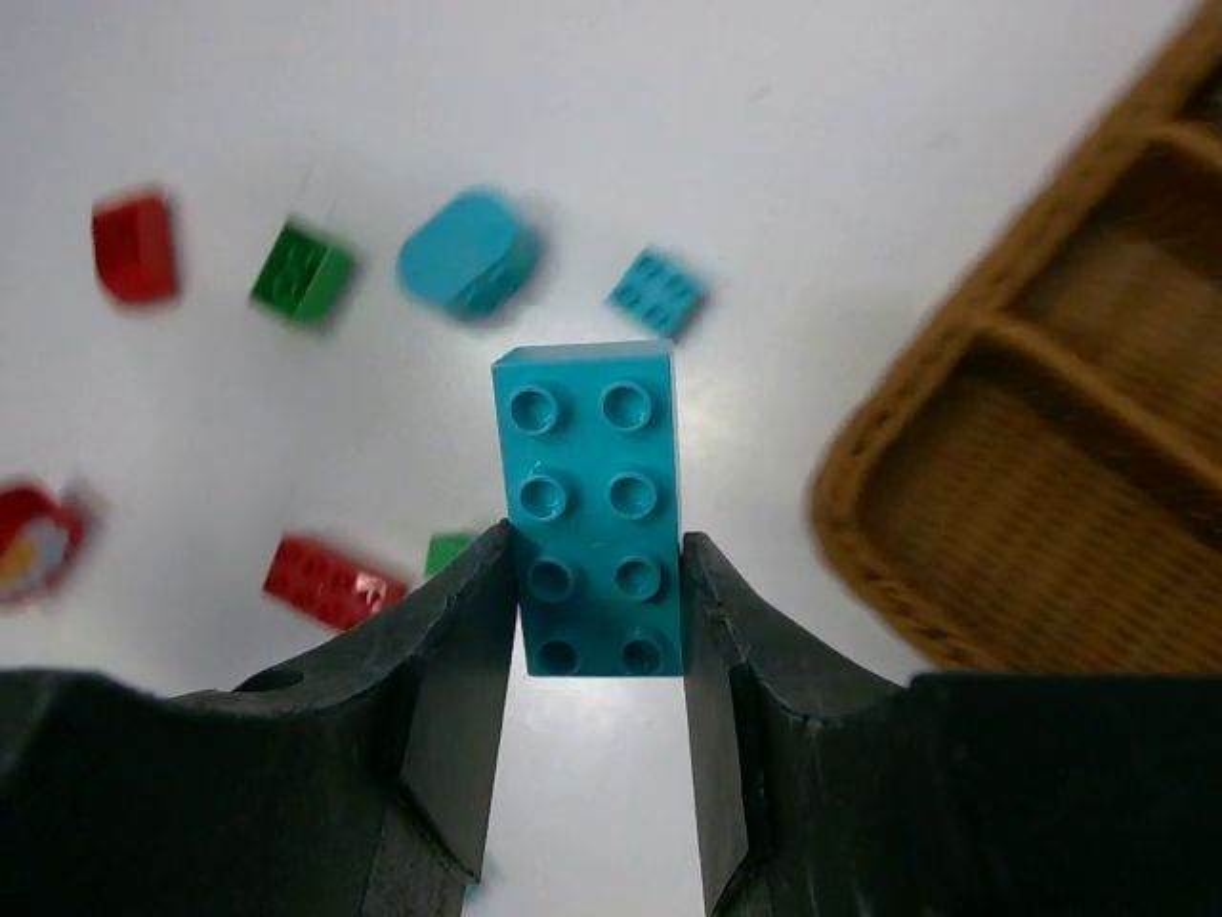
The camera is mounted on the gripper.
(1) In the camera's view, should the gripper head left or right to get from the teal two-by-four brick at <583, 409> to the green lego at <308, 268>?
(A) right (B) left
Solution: B
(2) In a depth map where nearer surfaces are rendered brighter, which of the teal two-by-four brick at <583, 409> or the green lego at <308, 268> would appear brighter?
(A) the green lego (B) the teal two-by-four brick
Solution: B
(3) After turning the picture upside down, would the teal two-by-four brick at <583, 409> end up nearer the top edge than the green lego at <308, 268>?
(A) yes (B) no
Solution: A
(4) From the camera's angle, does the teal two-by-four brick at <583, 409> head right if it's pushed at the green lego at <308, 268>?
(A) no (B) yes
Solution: A
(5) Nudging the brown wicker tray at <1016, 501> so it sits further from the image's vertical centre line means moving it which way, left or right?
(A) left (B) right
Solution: B
